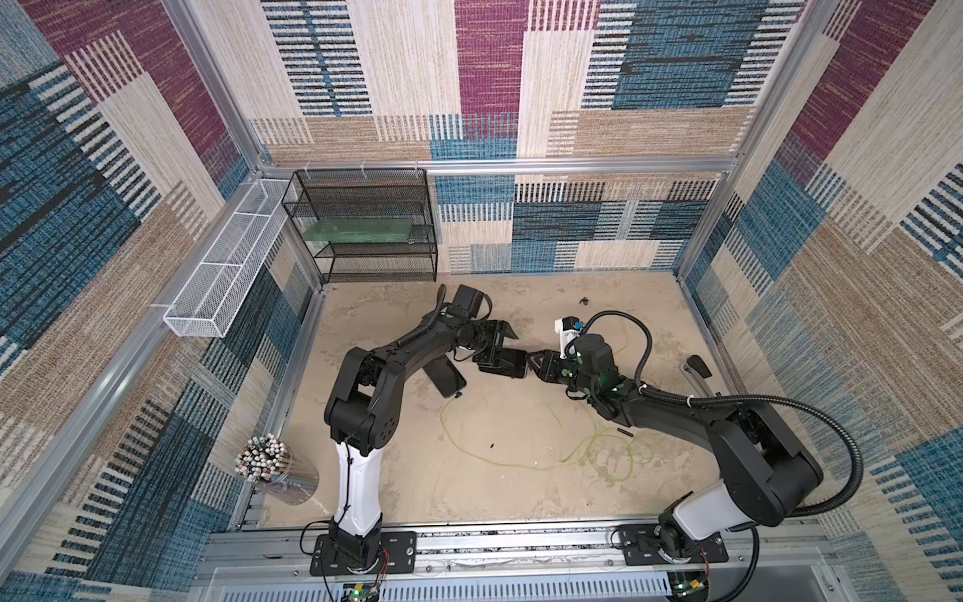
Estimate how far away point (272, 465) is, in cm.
68.6
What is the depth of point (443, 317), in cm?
74.1
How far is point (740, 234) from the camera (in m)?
0.988
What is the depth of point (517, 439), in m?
0.902
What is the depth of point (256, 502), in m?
0.832
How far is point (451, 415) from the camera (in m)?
0.952
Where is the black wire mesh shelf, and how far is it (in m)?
(367, 223), 1.093 m
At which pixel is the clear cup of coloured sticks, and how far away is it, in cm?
(266, 461), 68.4 cm
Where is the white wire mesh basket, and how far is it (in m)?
(244, 238), 0.842 m
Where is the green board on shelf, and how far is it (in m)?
(321, 231), 1.041 m
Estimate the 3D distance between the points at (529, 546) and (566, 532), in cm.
8.2
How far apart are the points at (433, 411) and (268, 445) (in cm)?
36.7
